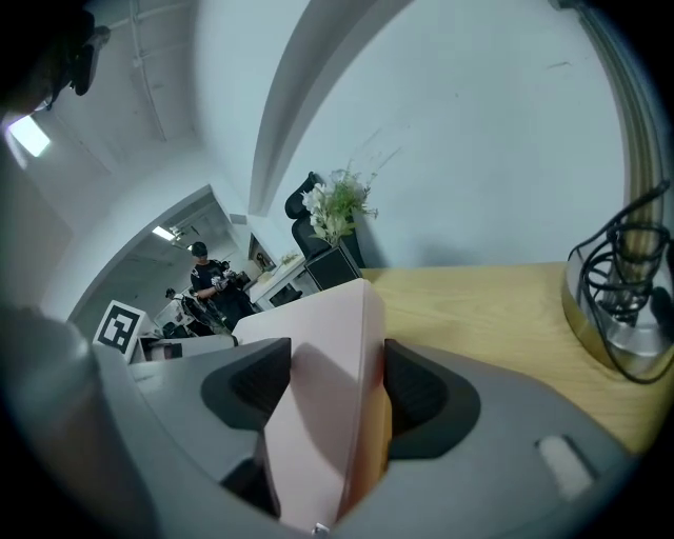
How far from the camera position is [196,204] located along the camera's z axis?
8.538ft

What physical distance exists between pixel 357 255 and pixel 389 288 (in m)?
0.479

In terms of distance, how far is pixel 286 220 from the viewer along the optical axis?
145.5cm

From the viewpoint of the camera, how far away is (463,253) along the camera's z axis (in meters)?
0.523

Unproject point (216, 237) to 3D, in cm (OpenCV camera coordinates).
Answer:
(-420.5, -99.9, 479.5)

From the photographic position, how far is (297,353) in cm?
9.8

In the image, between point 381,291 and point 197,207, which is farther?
point 197,207

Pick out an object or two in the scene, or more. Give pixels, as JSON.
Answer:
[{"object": "slab", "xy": [322, 421]}]

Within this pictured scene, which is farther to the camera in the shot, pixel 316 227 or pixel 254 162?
pixel 254 162

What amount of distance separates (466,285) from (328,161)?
775 mm

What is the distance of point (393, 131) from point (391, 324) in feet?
1.940

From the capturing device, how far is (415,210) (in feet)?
1.869

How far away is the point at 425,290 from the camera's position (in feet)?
0.782

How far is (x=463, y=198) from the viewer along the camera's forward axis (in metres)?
0.414

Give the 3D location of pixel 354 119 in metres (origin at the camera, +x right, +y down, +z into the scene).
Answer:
(0.069, -0.556, 0.477)

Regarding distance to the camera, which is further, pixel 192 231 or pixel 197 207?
pixel 192 231

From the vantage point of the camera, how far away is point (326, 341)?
0.092 metres

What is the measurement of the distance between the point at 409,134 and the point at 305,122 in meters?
0.510
